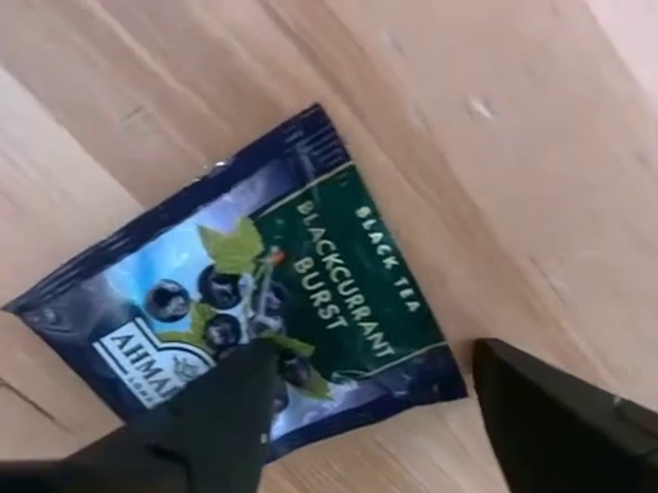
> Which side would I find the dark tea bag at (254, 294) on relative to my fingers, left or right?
left
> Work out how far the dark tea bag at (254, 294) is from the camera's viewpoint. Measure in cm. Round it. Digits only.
11
